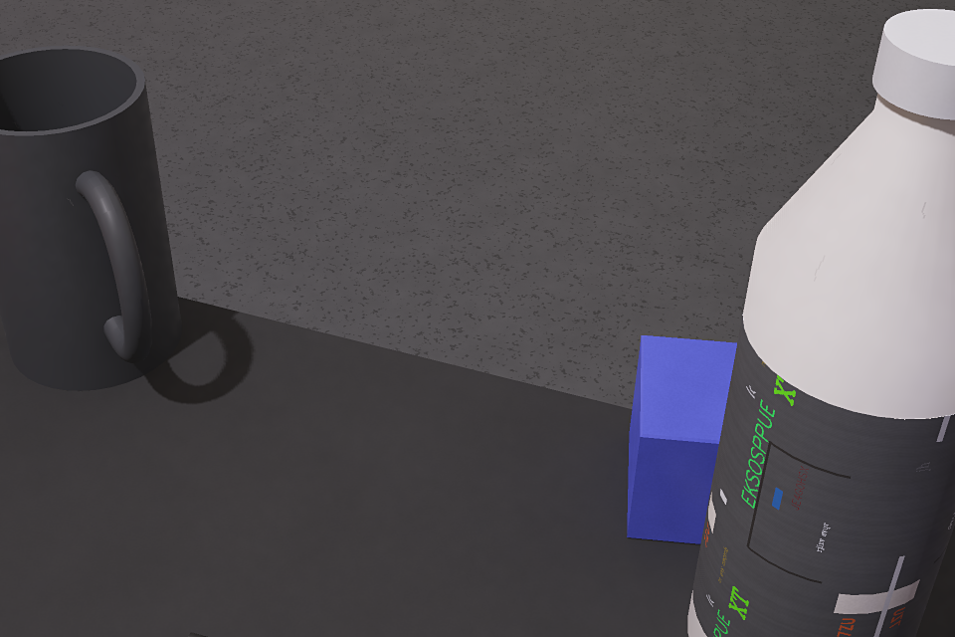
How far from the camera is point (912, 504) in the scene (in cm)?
33.9

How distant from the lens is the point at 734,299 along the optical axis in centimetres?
178.2

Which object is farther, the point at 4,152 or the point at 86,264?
the point at 86,264

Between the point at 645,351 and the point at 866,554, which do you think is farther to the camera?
the point at 645,351

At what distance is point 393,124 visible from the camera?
2.15 meters

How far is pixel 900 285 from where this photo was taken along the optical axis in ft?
1.00

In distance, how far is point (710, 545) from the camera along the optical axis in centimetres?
38.9

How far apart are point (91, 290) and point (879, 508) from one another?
11.62 inches

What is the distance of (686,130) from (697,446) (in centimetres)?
178.0

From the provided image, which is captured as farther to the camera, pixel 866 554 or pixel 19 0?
pixel 19 0

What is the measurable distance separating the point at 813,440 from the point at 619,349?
1360 millimetres

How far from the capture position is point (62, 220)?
46.4 cm

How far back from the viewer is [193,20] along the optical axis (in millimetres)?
2445

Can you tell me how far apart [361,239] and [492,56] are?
62.7 centimetres

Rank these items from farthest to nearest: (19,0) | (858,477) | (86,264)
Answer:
(19,0) → (86,264) → (858,477)

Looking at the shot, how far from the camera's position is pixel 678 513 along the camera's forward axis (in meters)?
0.45

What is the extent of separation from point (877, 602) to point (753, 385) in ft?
0.25

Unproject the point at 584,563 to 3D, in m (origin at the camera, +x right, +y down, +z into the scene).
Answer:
(0.037, 0.084, 0.446)

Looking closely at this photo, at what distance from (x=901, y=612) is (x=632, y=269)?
4.837ft

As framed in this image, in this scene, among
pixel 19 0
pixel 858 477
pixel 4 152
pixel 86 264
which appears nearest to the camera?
pixel 858 477

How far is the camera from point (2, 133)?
0.44 metres

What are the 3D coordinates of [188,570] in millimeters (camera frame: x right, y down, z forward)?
(-98, 85, 440)

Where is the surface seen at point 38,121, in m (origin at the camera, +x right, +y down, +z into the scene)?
(-0.172, -0.077, 0.509)
